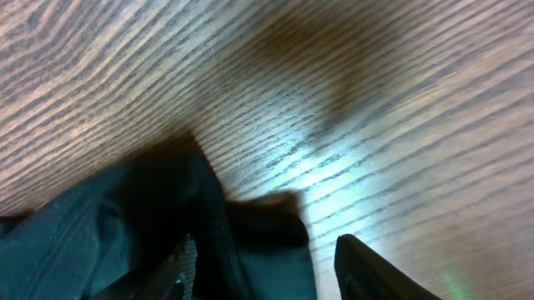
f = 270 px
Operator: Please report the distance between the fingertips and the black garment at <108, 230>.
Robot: 7.4cm
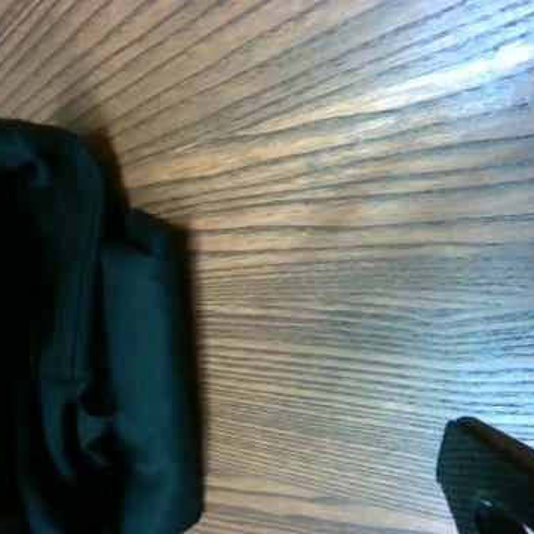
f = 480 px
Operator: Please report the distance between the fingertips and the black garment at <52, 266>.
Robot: 15.6cm
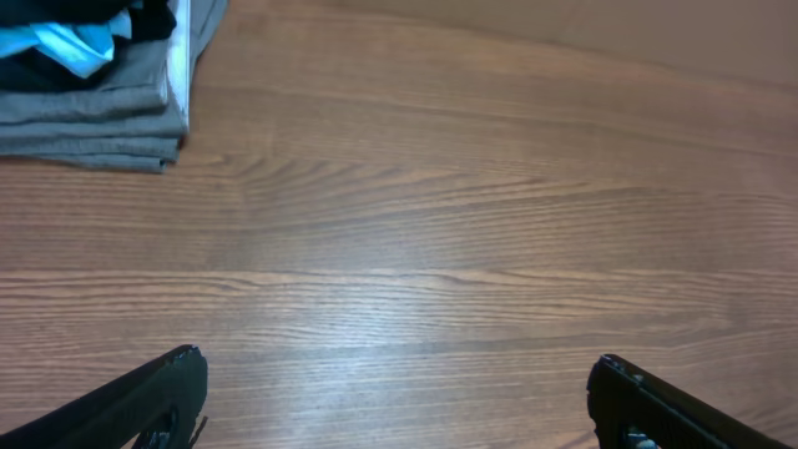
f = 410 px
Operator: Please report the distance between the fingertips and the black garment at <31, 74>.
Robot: 38.8cm
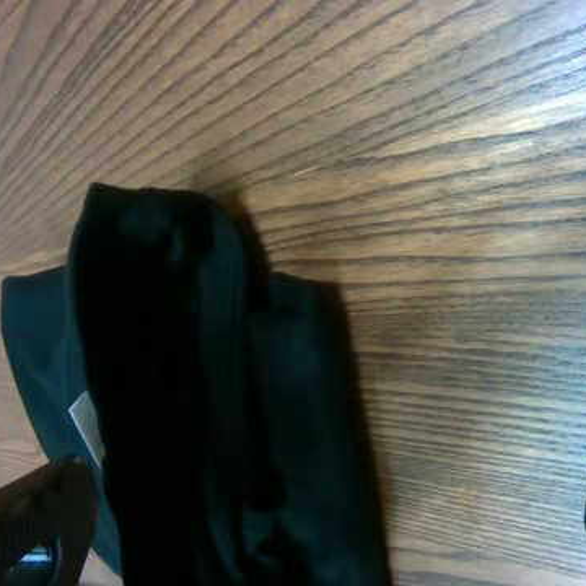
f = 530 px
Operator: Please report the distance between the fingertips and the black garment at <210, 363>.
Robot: 13.3cm
